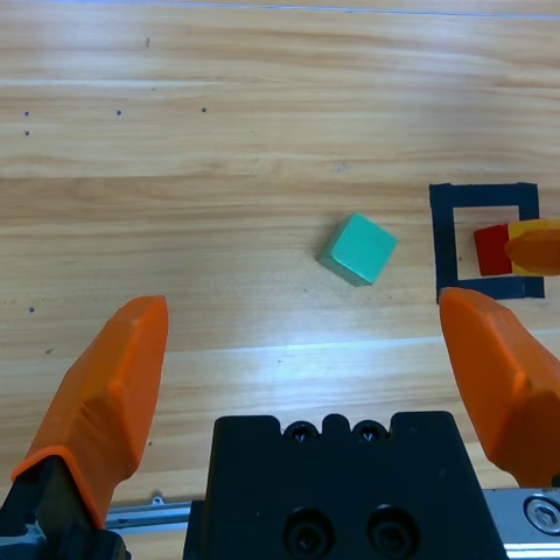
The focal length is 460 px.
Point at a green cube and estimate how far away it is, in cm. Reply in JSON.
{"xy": [359, 250], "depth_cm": 34.1}
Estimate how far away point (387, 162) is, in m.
0.390
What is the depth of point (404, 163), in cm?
39.2
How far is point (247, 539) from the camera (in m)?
0.061
